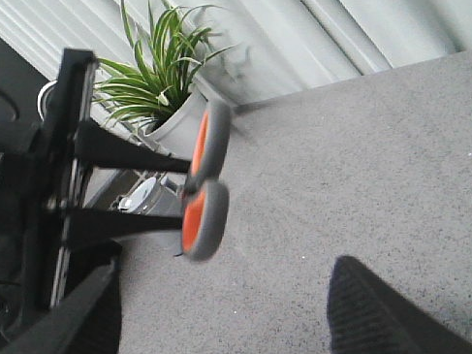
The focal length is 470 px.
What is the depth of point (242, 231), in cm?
76.6
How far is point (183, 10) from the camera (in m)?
1.03
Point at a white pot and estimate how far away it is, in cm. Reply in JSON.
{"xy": [177, 135], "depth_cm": 110.1}
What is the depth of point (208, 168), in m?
0.22
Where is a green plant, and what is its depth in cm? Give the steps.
Position in the image: (142, 93)
Endpoints: (150, 125), (173, 7)
Apparent size = √((173 - 150)² + (125 - 7)²) = 120 px
True size ≈ 28.6 cm
Depth = focal length × true size / apparent size = 470 × 28.6 / 120 = 112.0 cm
